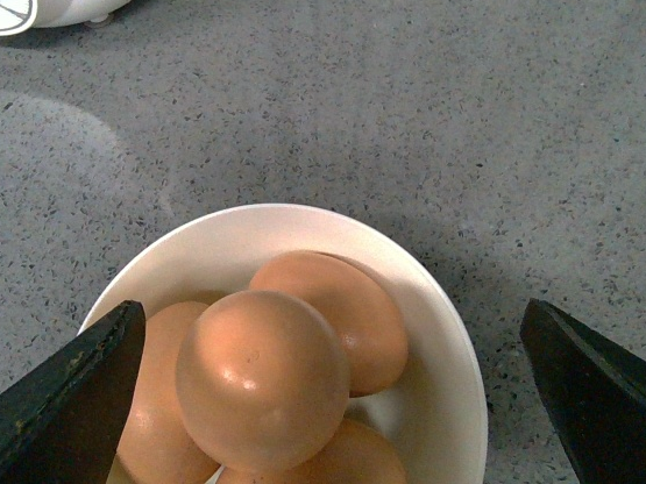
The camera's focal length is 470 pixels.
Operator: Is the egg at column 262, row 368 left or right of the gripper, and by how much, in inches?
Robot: 0.5in to the left
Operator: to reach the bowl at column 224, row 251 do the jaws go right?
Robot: no
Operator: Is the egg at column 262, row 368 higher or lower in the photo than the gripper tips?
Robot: lower
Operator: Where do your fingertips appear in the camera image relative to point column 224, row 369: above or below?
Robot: above
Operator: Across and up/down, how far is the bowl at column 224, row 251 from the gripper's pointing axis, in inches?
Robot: 1.2in to the left, then 0.8in down
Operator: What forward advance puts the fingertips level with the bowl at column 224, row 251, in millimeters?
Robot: 54mm
